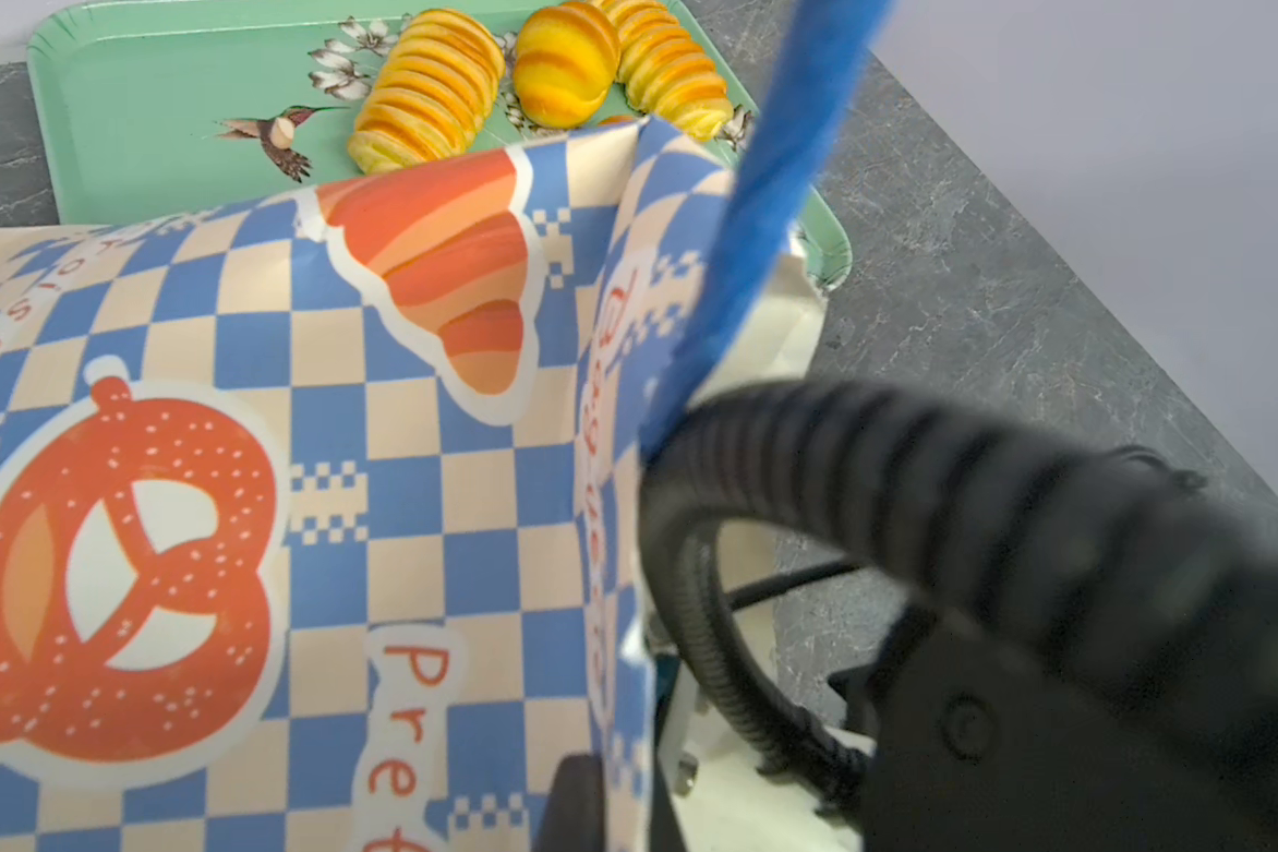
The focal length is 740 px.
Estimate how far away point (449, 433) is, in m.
0.158
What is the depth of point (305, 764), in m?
0.140
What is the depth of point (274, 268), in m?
0.173
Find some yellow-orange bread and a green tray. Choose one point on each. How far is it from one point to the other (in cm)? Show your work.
Yellow-orange bread: at (671, 76), depth ≈ 50.8 cm
Green tray: at (155, 76), depth ≈ 43.5 cm
Gap across the image ≈ 31.4 cm
Depth gap = 50.8 - 43.5 = 7.3 cm
Distance = √(gap across the image² + depth gap²) = √(31.4² + 7.3²) = 32.2 cm
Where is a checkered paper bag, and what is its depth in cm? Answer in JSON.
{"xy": [89, 586], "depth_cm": 15.2}
